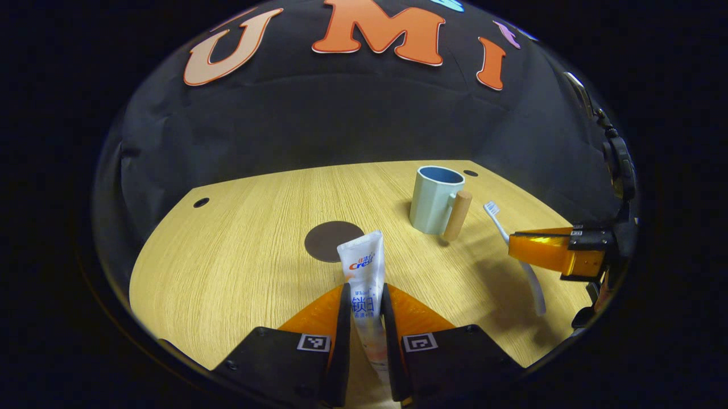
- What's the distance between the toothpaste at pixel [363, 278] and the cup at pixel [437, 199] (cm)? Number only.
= 17.7
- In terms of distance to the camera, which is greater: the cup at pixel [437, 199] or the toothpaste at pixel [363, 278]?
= cup
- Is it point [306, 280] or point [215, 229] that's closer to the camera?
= point [306, 280]
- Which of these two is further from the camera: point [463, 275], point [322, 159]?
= point [322, 159]
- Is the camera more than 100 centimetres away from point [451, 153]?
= No
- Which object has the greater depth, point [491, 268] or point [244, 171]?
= point [244, 171]
